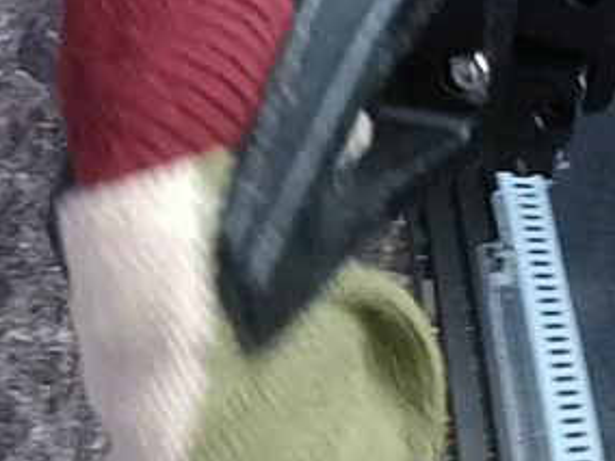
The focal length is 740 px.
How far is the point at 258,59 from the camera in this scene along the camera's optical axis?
7.3 centimetres

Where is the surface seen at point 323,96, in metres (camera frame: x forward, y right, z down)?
(0.077, 0.002, -0.014)

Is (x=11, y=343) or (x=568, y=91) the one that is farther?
(x=11, y=343)

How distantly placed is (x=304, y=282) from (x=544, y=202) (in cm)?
56.0

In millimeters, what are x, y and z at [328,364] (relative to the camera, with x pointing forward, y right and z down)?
(90, 2, 16)

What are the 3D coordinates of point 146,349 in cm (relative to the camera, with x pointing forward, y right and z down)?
(7.2, -1.6, 1.2)

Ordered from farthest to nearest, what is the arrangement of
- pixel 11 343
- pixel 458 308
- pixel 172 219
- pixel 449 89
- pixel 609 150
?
pixel 609 150 → pixel 458 308 → pixel 11 343 → pixel 449 89 → pixel 172 219

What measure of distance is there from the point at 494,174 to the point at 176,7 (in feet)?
1.883

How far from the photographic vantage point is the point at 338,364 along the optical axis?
0.092 metres

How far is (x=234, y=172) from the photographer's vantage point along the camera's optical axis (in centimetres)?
7.3

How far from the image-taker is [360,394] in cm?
9.6

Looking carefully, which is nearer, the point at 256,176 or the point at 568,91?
the point at 256,176

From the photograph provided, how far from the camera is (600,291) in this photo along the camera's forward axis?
563 mm

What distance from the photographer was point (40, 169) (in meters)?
0.547

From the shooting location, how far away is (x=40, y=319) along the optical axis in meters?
0.486

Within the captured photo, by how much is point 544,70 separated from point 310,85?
70 mm

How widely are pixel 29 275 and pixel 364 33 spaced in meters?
0.471

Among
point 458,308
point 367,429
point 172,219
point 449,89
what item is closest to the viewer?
point 172,219

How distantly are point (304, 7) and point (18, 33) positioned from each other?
2.021ft

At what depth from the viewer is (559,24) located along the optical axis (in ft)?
0.419

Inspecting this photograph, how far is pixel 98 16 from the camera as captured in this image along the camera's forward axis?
2.64 inches

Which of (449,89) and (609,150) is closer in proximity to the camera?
(449,89)

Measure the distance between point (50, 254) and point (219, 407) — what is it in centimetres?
47.1
